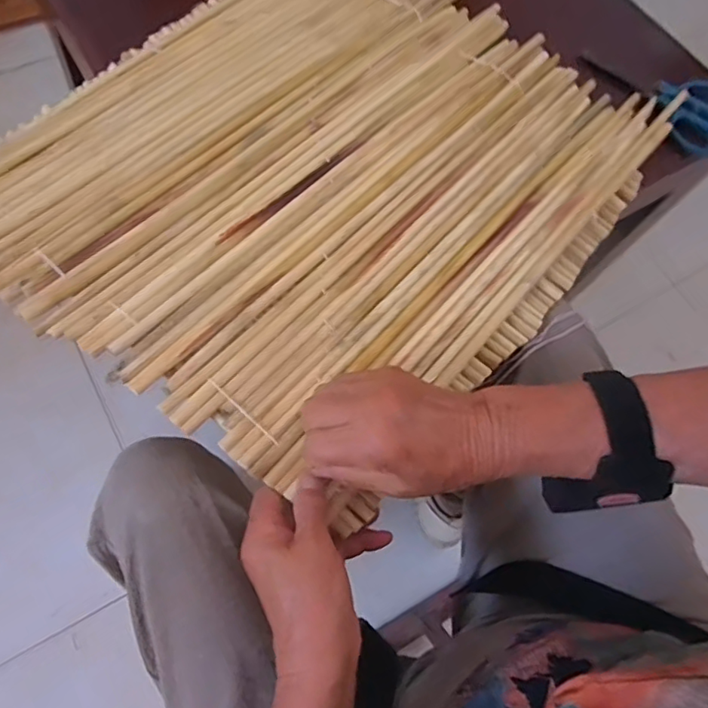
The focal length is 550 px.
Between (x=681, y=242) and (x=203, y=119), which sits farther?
(x=681, y=242)

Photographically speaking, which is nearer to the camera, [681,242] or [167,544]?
[167,544]

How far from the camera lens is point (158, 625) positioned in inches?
13.66

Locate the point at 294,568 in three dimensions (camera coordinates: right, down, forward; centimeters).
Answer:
(-3.4, 11.8, 30.5)

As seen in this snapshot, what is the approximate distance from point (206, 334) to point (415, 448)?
17.4 centimetres

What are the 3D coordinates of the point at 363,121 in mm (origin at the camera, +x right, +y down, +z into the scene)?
(7, -205, 483)

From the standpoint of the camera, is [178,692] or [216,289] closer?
[178,692]

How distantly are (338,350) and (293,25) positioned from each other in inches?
12.93

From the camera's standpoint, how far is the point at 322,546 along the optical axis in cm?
31.4

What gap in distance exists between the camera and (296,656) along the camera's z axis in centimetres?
29.0

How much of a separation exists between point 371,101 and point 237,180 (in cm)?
14.8

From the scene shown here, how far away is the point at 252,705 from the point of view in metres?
0.33

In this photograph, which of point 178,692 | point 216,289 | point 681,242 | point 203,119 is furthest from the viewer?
point 681,242

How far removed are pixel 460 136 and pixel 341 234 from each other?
0.507 feet

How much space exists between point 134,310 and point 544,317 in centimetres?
31.2

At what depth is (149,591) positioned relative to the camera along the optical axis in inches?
13.72

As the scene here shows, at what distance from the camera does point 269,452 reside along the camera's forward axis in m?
0.36

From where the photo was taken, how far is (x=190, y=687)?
0.34 metres

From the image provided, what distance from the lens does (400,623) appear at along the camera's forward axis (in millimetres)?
749

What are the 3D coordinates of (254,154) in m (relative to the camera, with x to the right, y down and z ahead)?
(-0.084, -0.166, 0.452)

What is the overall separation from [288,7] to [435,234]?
0.27 m

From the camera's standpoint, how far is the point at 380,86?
499 millimetres

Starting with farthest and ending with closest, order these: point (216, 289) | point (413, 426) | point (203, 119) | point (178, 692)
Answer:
point (203, 119), point (216, 289), point (178, 692), point (413, 426)
